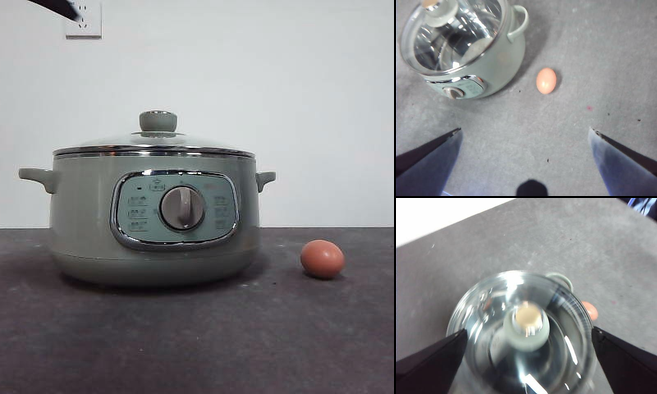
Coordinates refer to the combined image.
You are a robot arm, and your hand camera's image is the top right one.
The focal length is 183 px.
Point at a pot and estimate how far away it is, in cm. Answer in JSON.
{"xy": [477, 65], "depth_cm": 32.1}
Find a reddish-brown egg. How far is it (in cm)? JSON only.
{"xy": [545, 80], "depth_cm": 37.6}
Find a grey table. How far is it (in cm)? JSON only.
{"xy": [579, 48], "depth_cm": 41.8}
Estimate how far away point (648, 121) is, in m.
0.329
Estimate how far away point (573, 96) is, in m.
0.383
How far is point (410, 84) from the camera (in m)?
0.515
